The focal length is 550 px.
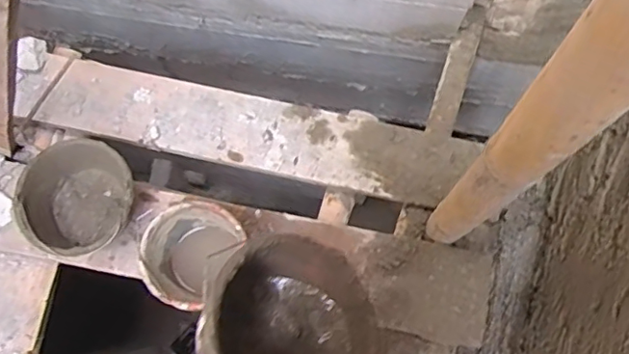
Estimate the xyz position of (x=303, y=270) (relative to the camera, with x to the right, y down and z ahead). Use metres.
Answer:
(-0.015, 0.130, 0.763)

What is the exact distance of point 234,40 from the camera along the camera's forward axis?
70.91 inches

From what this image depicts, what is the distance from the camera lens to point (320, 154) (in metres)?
1.389

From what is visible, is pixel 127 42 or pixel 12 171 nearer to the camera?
pixel 12 171

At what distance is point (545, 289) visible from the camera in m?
1.345

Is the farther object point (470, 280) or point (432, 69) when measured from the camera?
point (432, 69)

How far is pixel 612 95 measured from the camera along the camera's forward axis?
446mm

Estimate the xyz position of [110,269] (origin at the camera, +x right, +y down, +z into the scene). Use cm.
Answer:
(-50.1, 22.7, 135.9)

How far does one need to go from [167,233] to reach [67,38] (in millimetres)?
1071

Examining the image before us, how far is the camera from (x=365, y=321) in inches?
29.62

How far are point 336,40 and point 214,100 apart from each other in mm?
475

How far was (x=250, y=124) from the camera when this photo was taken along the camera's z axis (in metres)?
1.423

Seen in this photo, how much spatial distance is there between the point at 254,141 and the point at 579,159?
81.3 cm

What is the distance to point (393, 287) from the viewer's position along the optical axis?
1327 mm

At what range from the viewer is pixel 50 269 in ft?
4.540

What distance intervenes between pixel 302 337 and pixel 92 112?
0.942m

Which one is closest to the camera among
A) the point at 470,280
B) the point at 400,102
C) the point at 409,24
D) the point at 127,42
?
the point at 470,280

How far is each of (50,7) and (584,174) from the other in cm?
164.6

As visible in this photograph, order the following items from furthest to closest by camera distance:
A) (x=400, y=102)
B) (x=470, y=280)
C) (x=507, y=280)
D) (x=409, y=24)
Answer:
1. (x=400, y=102)
2. (x=507, y=280)
3. (x=409, y=24)
4. (x=470, y=280)

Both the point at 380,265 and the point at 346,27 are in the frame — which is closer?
the point at 380,265

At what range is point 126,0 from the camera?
1662 millimetres

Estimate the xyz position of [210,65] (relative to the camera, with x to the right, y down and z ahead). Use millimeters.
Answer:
(-389, -418, 2068)

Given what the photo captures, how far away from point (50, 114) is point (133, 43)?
0.653 metres
